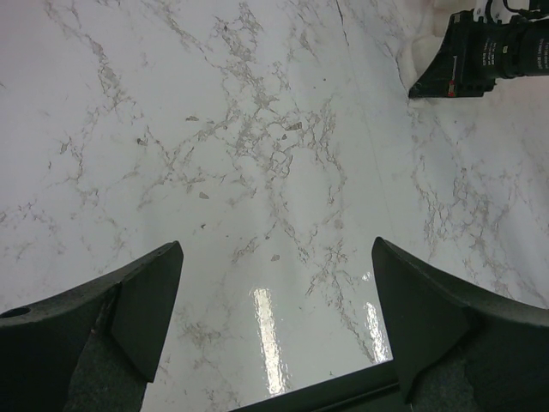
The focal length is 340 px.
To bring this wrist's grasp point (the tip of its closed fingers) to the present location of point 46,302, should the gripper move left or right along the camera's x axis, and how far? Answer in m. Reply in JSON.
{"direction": "left", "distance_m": 0.057}

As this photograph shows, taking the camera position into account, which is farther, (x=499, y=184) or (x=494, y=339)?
(x=499, y=184)

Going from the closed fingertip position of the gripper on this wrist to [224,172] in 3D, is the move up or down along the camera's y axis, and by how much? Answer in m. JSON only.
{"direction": "up", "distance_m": 0.058}

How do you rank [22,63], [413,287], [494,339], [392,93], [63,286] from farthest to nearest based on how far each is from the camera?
[392,93]
[22,63]
[63,286]
[413,287]
[494,339]

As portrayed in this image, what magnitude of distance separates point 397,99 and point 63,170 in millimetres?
444

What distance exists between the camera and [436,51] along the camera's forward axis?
0.56m

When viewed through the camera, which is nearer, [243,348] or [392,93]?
[243,348]

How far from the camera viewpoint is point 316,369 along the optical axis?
0.36 m

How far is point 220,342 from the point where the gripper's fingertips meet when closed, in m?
0.23

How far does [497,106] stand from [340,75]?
31.3cm

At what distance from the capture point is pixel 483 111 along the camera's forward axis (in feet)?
1.85

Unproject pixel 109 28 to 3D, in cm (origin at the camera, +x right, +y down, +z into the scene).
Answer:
(-19.1, -20.1, 37.4)

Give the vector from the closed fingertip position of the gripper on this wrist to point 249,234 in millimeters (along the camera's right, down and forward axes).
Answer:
(-31, 11, 223)

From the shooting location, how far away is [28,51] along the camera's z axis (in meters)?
0.34

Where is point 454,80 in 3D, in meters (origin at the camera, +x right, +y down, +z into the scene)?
(0.220, -0.160, 0.419)

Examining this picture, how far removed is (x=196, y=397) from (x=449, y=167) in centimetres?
45.3

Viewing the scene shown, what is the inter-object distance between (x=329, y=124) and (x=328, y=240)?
15.6 centimetres

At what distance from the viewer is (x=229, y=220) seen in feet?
1.21

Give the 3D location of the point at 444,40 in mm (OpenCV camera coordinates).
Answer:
(212, -213, 425)

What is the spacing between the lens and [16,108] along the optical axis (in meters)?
0.32

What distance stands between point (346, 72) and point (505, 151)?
313 mm

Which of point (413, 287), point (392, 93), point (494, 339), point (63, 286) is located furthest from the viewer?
point (392, 93)

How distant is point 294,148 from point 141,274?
0.33 m

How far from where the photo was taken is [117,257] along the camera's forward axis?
0.32 m

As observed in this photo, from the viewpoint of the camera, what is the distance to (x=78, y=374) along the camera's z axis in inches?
2.93

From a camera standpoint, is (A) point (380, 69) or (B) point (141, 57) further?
(A) point (380, 69)

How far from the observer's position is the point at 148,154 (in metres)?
0.35
